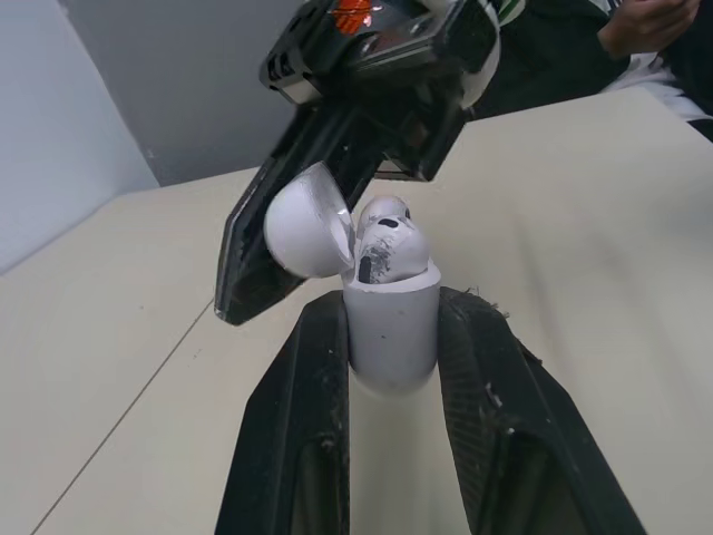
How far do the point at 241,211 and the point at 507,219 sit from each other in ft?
0.81

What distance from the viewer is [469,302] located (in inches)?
3.20

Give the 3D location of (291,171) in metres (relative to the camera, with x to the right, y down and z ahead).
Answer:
(-0.019, -0.028, 0.129)

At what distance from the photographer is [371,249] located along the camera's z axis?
0.278 ft

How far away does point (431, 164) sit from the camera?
137mm

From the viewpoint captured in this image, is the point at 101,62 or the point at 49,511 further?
the point at 101,62

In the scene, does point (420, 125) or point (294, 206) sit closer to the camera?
point (294, 206)

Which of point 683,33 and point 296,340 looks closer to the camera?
point 296,340

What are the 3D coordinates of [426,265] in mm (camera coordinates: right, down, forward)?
(13, 0, 86)

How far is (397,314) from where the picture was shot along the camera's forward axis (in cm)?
8.0

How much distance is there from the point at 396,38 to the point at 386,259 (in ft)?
0.20

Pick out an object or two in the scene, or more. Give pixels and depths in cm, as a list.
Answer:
- white earbud case (388, 328): 8.1 cm

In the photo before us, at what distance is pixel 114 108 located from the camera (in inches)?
30.13

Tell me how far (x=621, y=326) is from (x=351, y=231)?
18.5 cm

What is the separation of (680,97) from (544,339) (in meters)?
0.91

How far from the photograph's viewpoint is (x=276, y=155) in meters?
0.14

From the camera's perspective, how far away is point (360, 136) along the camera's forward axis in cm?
13.0

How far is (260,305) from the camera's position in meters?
0.12
